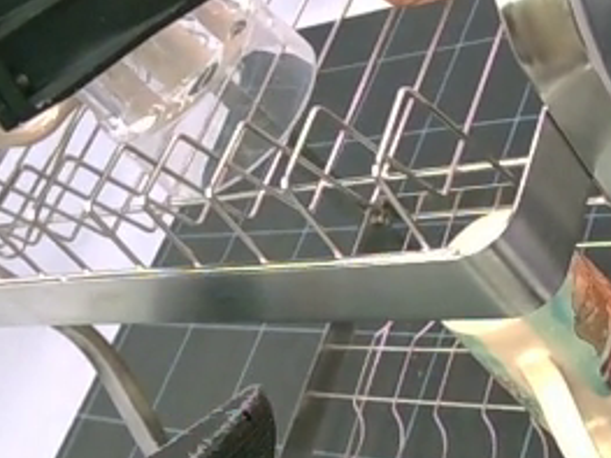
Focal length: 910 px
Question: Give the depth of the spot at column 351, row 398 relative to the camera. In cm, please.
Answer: 73.5

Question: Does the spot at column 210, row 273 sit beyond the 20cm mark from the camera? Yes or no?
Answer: Yes

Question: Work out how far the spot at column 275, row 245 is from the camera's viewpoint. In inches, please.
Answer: 36.3

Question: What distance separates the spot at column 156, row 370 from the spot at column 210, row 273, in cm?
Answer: 67.4

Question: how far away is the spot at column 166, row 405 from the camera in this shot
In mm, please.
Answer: 891

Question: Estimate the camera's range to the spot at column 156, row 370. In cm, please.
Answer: 93.1

